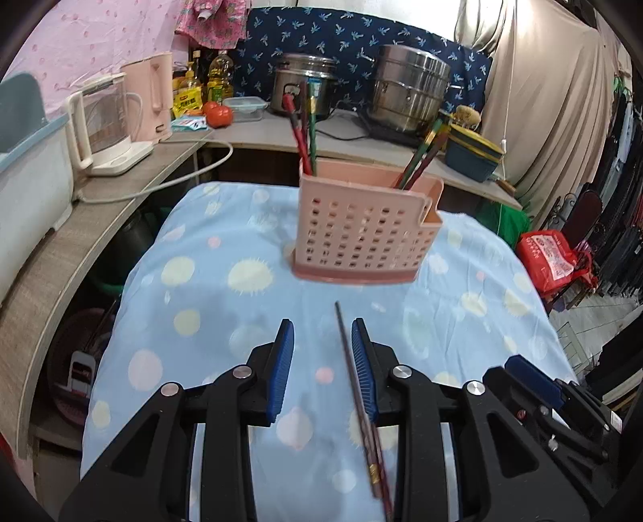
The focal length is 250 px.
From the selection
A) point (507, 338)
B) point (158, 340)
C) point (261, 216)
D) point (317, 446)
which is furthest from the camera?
point (261, 216)

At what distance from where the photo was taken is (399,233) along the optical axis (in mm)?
286

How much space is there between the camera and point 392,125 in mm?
752

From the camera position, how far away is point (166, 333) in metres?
0.238

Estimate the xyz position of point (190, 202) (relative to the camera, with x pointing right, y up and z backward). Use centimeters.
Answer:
(-24.4, 10.9, -40.4)

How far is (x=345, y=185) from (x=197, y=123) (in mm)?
624

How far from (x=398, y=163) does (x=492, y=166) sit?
1.192ft

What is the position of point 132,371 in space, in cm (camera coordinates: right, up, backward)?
(-21.1, -12.3, -19.3)

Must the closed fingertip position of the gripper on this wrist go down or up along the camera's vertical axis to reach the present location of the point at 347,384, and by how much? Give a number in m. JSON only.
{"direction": "down", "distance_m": 0.096}

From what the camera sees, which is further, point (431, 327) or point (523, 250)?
point (523, 250)

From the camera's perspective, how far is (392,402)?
67 millimetres

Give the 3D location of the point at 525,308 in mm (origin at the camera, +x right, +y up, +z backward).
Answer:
(363, -86, -323)

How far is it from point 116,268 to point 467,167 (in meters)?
1.079

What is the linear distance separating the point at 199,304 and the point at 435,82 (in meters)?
0.909

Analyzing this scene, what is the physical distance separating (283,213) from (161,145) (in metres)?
0.403

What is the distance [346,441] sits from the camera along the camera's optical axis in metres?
0.192

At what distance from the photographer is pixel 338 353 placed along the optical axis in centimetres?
26.2

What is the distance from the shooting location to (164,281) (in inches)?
11.42

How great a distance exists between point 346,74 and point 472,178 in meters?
0.734

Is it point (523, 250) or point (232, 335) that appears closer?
point (232, 335)

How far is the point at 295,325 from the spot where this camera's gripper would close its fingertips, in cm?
15.9

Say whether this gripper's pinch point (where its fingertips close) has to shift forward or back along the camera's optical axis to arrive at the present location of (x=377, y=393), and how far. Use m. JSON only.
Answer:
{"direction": "back", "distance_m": 0.060}

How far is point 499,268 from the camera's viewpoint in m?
0.401

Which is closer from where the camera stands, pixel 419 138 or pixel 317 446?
pixel 317 446

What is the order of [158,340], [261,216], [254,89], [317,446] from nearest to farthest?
[317,446], [158,340], [261,216], [254,89]

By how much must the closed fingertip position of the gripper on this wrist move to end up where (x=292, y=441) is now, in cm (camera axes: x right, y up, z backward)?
(-2.8, -13.6, -5.6)

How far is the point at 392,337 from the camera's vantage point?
0.930 ft
